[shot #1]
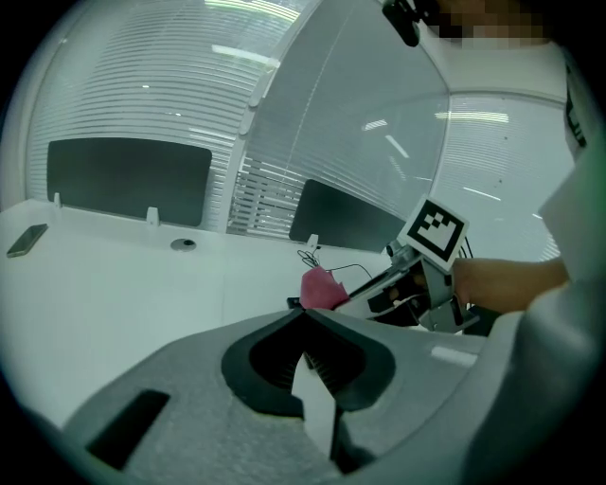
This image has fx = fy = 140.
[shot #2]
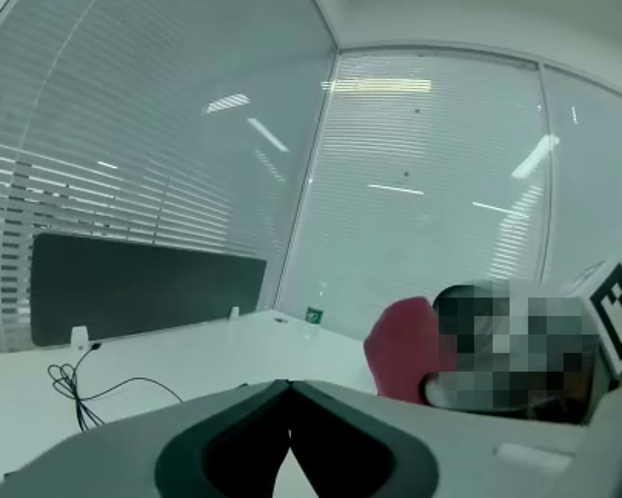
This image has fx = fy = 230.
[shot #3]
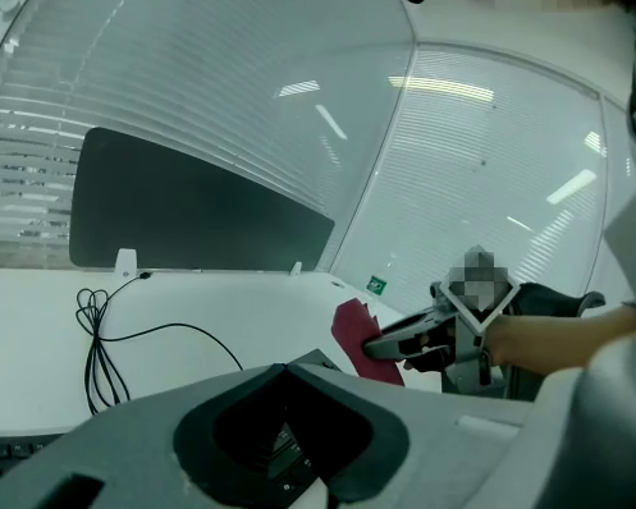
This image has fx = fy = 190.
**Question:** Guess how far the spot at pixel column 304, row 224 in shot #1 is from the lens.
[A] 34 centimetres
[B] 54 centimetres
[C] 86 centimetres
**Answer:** B

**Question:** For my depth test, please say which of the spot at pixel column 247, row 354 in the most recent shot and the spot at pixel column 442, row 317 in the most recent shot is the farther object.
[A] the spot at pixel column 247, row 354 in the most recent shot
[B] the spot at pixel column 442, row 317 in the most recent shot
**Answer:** A

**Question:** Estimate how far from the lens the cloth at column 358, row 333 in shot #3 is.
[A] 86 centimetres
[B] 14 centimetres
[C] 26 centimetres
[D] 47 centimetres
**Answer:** C

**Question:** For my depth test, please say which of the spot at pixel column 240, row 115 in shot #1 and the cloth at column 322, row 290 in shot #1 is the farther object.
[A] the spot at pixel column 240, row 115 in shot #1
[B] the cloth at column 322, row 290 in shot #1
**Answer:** A

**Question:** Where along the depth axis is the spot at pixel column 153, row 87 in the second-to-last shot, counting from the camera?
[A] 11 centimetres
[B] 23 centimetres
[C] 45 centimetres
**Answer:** C

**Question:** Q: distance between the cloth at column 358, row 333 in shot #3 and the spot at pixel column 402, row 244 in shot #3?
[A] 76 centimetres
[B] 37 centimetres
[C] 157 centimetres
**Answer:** A

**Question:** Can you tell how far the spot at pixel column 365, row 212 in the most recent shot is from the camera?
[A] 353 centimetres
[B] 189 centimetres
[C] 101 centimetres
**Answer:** C

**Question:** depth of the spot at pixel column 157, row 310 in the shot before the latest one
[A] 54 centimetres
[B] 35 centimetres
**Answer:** A

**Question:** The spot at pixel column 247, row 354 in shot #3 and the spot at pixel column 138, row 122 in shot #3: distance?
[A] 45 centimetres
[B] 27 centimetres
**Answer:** A

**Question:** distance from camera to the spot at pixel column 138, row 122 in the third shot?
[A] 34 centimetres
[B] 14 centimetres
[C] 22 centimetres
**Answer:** C

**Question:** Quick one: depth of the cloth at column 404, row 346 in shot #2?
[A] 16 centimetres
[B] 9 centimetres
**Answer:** A

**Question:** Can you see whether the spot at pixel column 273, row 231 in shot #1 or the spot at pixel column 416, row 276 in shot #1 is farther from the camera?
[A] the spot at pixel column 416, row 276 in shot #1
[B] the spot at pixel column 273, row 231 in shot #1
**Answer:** B

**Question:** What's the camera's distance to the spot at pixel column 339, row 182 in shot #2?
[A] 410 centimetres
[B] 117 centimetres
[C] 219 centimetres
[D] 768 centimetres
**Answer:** B

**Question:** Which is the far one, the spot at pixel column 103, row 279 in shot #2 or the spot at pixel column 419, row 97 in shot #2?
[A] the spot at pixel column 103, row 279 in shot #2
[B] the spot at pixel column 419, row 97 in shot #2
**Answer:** B

